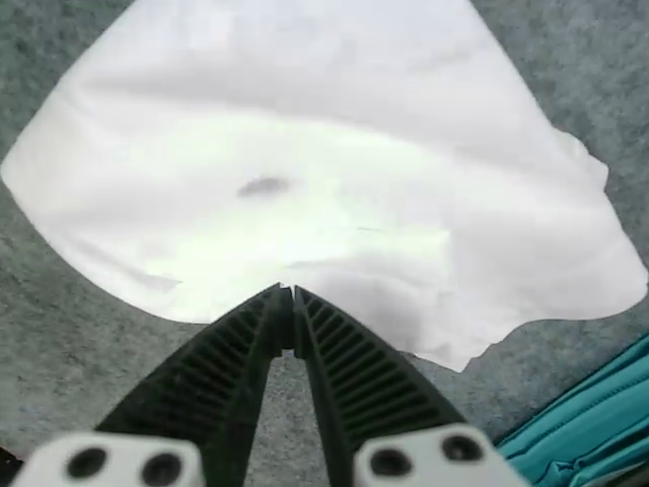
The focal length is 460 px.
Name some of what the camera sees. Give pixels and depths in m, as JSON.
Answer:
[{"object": "crumpled white shirt", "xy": [326, 141], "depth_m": 0.161}]

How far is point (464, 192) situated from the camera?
0.542 feet

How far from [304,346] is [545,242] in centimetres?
10.8

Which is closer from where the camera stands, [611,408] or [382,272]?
[382,272]

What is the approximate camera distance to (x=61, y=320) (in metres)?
0.207

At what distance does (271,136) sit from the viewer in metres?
0.160

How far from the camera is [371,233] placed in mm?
176

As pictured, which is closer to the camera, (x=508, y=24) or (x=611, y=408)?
(x=508, y=24)

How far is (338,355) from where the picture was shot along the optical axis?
0.104m

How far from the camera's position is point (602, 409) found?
0.210 metres

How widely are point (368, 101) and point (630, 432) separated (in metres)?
0.202

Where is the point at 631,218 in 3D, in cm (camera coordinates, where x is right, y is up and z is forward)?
(12.1, 0.7, 17.7)

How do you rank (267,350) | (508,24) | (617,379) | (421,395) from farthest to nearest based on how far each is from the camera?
(617,379) → (508,24) → (267,350) → (421,395)

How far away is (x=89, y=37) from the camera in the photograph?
0.153 metres

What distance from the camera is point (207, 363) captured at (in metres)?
0.098

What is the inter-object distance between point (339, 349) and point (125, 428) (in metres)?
0.046

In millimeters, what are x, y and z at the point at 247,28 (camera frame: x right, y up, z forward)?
(-22, 66, 145)

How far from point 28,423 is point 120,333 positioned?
85mm
